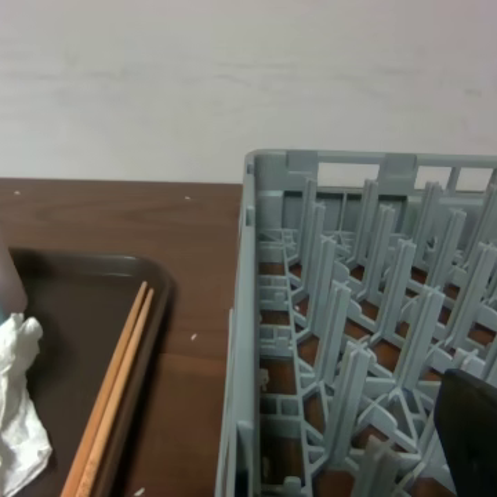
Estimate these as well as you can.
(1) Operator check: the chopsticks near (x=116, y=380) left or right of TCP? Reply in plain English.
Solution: I'd say left.
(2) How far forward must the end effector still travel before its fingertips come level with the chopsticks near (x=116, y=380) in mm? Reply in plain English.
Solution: About 164 mm along the axis.
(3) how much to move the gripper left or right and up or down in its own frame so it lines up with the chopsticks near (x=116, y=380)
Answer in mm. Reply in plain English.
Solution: Shift 63 mm left and 135 mm down.
